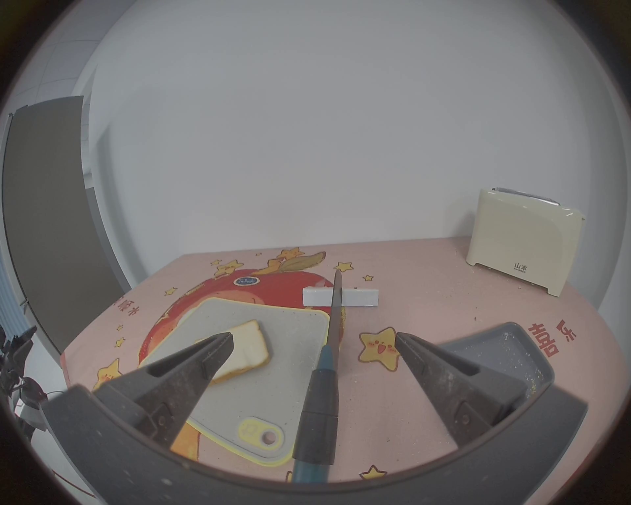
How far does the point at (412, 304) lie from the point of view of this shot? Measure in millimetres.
Somewhere near 232 millimetres.

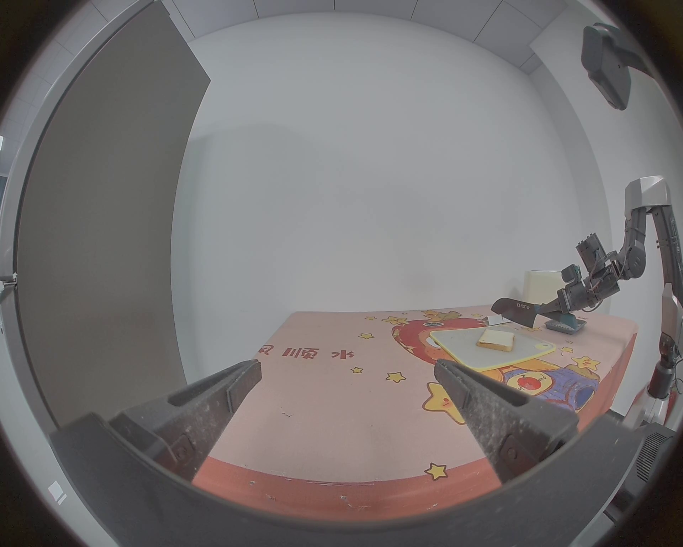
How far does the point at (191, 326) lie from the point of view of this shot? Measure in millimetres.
Somewhere near 647 millimetres.

